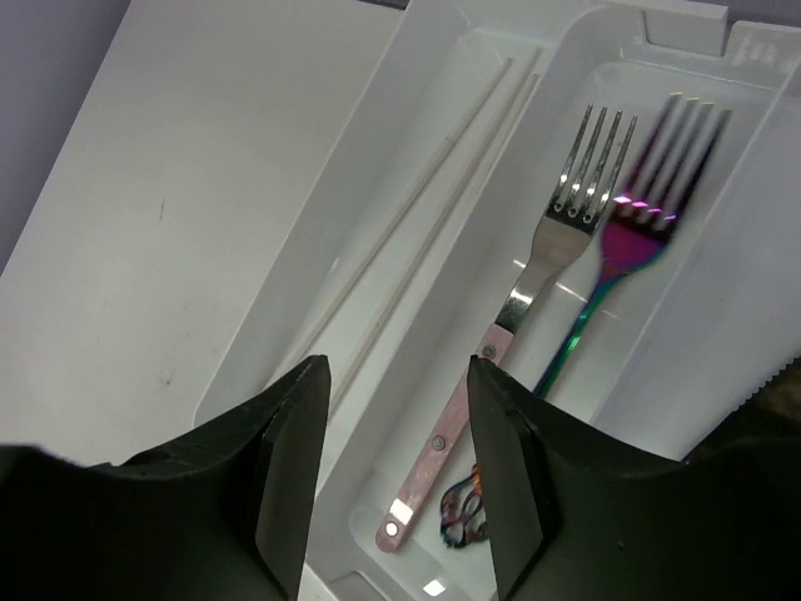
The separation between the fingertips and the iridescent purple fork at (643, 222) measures 0.123 m.
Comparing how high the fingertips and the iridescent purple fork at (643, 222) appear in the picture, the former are lower.
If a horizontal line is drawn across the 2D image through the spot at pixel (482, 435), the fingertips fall above it.
